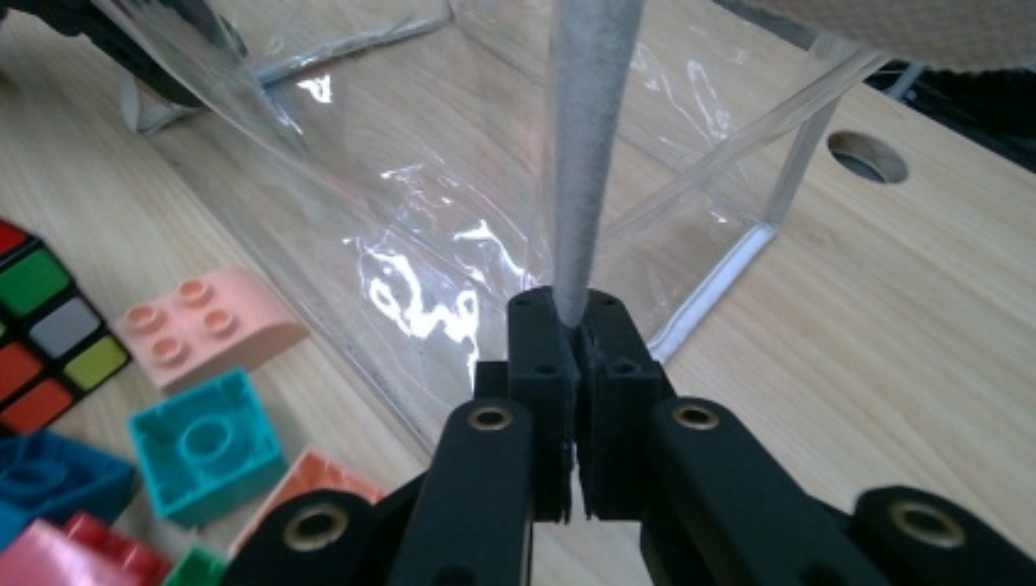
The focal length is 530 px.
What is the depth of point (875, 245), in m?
0.27
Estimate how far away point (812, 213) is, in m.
0.28
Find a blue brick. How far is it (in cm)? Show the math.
Pixel: (206, 445)
Endpoints: (178, 394), (231, 507)
Apparent size = sqrt((231 - 178)^2 + (507 - 394)^2) = 125 px
Physical size ≈ 3.5 cm
Distance from the camera = focal length * physical size / apparent size = 530 * 3.5 / 125 = 14.8 cm
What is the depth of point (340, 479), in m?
0.14
